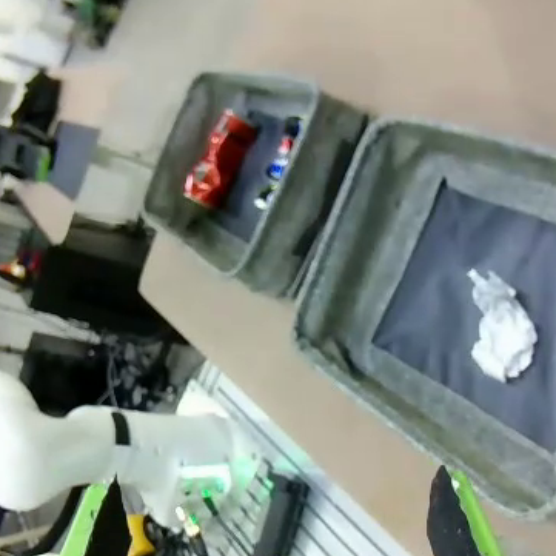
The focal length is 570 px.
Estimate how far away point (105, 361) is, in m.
2.883
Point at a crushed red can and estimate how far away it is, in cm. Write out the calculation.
Pixel: (210, 182)
Endpoints: (198, 203), (244, 117)
Size in pixels = √((244 − 198)² + (203 − 117)²) = 98 px
Physical size ≈ 12.9 cm
Distance = focal length × physical size ÷ size in pixels = 570 × 12.9 ÷ 98 = 75.0 cm
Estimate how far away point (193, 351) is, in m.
2.464
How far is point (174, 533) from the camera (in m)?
0.938
